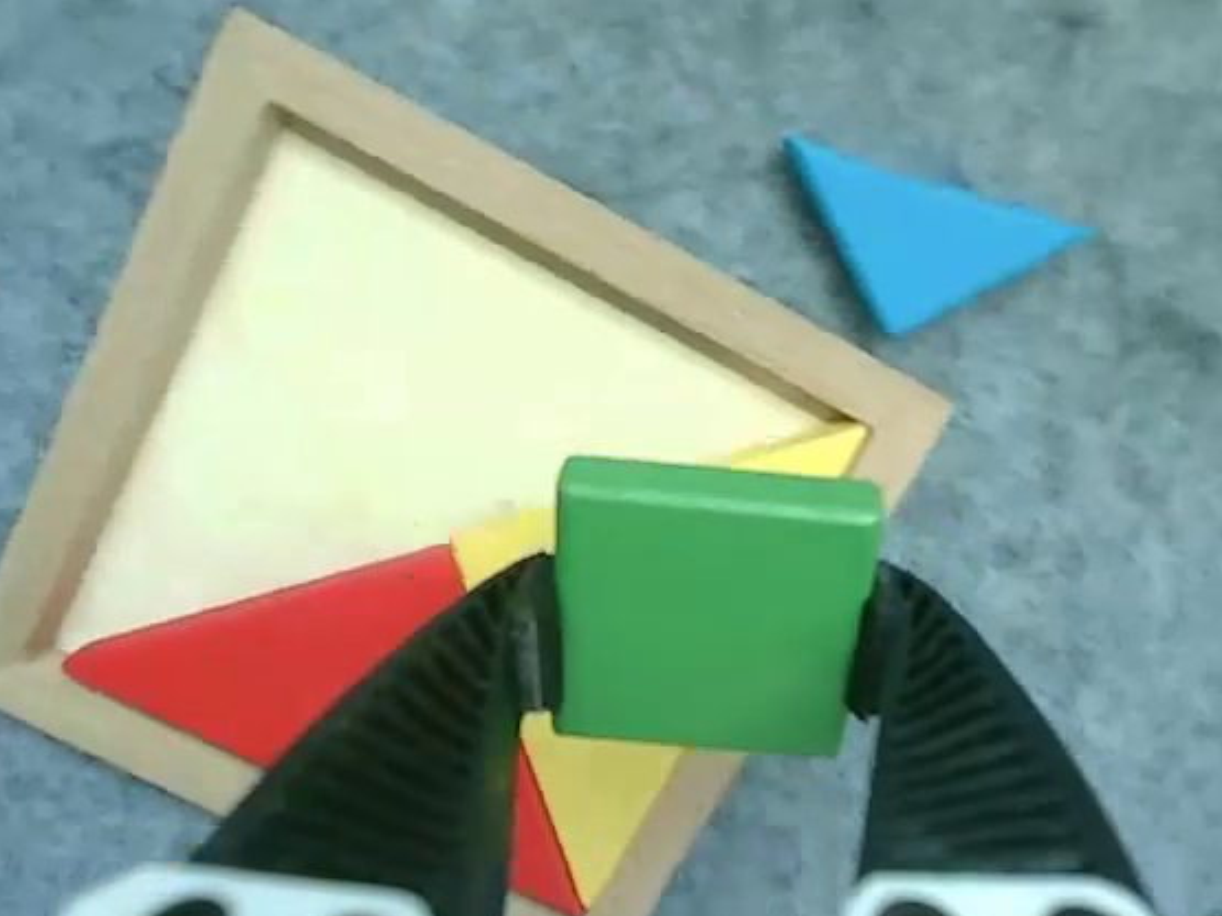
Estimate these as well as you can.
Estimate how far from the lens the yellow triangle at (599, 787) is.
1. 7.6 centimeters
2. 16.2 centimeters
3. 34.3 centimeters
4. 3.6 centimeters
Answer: 2
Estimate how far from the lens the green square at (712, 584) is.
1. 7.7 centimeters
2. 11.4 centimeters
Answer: 2
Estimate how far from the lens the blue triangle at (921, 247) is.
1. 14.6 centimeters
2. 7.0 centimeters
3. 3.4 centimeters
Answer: 1
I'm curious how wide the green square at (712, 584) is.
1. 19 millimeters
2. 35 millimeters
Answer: 2
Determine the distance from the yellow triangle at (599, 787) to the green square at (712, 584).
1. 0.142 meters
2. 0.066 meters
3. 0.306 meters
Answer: 2
